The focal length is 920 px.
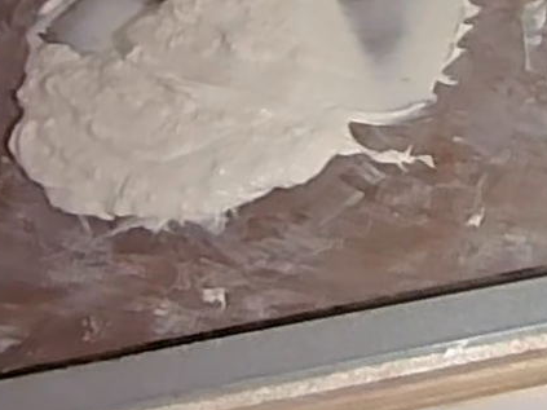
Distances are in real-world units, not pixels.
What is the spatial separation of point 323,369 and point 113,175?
165 mm

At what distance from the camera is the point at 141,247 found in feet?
1.59

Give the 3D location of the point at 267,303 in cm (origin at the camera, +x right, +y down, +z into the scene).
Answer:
(-0.3, 4.9, 45.7)

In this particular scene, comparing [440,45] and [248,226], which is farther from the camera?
[440,45]

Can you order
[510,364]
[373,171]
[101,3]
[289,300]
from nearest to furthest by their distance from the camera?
[510,364] → [289,300] → [373,171] → [101,3]

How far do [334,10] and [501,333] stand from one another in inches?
9.09

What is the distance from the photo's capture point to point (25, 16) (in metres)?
0.59

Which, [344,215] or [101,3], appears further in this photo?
[101,3]

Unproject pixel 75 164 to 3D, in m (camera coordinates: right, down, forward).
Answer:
(-0.106, -0.021, 0.509)

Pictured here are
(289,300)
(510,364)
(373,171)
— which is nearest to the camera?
(510,364)

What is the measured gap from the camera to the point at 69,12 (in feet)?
1.94

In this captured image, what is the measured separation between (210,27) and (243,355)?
0.21 meters

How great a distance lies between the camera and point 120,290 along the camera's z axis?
47.0 cm

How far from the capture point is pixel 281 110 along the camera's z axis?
51.2cm

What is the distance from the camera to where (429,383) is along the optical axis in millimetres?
408

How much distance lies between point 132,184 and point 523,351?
0.22 metres

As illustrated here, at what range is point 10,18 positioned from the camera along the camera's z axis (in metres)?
0.59

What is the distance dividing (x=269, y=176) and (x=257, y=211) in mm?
20

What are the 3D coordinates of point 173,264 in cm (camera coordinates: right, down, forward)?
(-5.0, 3.0, 47.7)

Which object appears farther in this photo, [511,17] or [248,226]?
[511,17]

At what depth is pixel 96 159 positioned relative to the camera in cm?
50.7

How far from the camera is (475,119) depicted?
0.52 meters

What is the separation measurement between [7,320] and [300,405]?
15.4 centimetres
